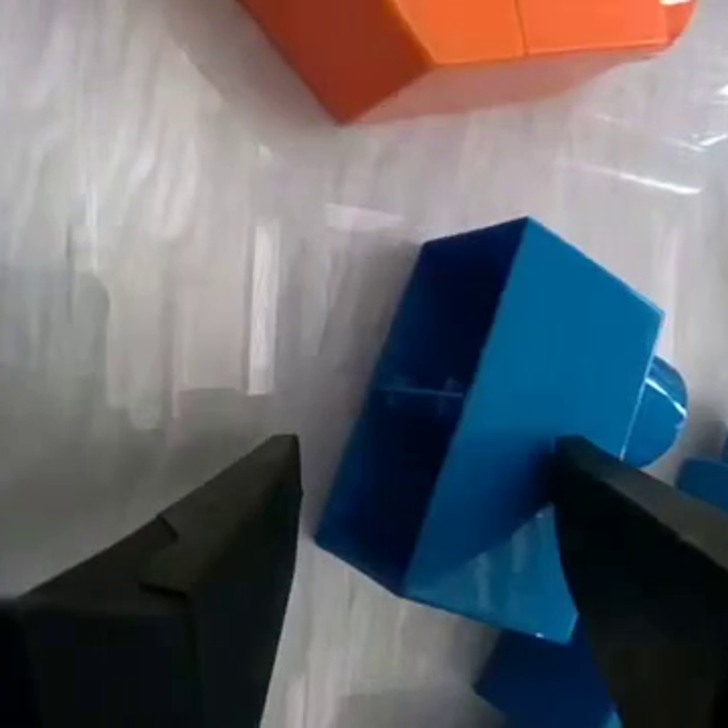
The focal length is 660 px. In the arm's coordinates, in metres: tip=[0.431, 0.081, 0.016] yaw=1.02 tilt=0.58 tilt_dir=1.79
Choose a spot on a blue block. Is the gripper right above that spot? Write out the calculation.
Blue block: at (498, 413)
Where the gripper would land: (429, 474)
Error right in the picture ≈ 0.008 m
Error up in the picture ≈ 0.011 m
Picture right, in the arm's axes = (cos(yaw), sin(yaw)) = (cos(1.02), sin(1.02)) = (0.523, 0.852)
Picture up, in the arm's axes = (-sin(yaw), cos(yaw)) = (-0.852, 0.523)
Move = error right × picture right + error up × picture up = 0.008 × (0.523, 0.852) + 0.011 × (-0.852, 0.523) = (-0.005, 0.013) m
Target = tip + move = (0.431, 0.081) + (-0.005, 0.013) = (0.426, 0.094) m
Length of the move = √((-0.005)² + 0.013²) = 0.014 m
Lined up (within 0.02 m)? 0.014 < 0.02, so yes
